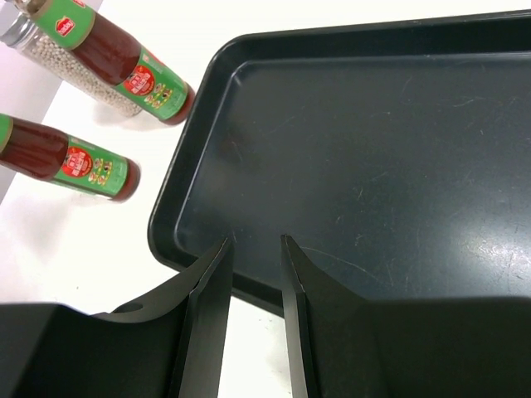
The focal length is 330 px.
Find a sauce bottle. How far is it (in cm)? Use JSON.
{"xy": [37, 151], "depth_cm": 29.5}
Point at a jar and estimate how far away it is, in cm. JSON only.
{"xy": [22, 35], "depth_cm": 30.2}
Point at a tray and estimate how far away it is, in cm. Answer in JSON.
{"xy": [373, 143], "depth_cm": 25.8}
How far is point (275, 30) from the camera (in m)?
0.345
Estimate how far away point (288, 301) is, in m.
0.095
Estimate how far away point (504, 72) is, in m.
0.228
